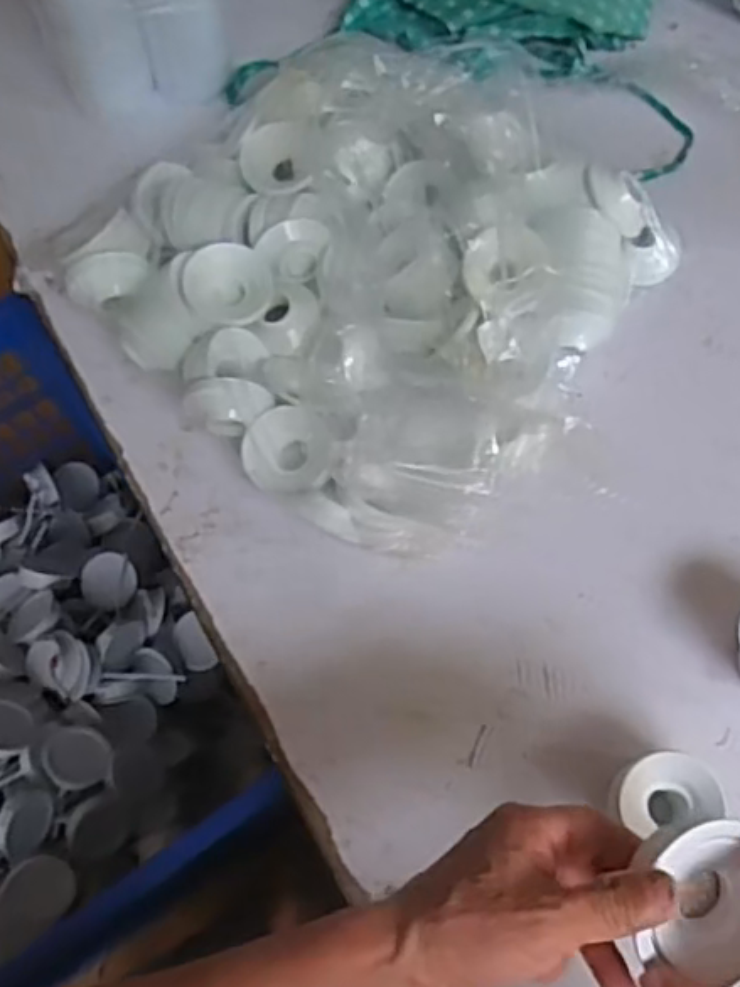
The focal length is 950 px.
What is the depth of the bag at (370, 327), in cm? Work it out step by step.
Edge pixels: (244, 101), (573, 429)
Real size: about 30.7 cm
Apparent size = sqrt((573 - 244)^2 + (429 - 101)^2) = 465 px
Distance from the camera = focal length * real size / apparent size = 950 * 30.7 / 465 = 62.7 cm
